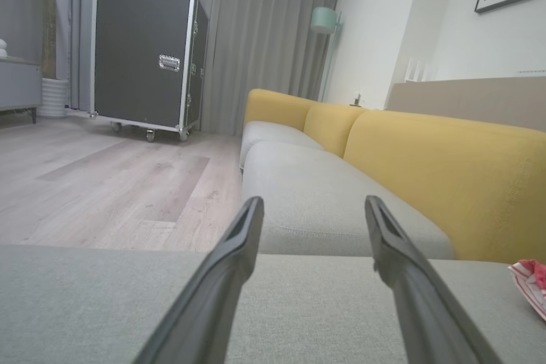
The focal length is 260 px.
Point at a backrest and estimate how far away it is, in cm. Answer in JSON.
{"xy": [490, 176], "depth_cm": 70.4}
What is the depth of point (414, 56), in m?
1.822
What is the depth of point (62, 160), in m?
1.474
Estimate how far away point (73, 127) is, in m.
2.192
